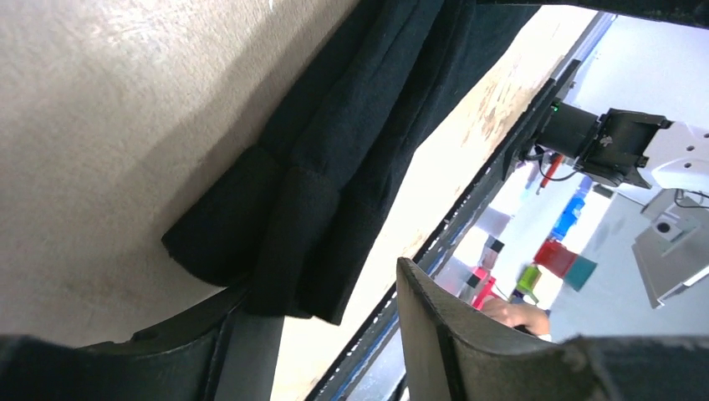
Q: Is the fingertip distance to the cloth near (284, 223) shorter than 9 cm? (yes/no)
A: Yes
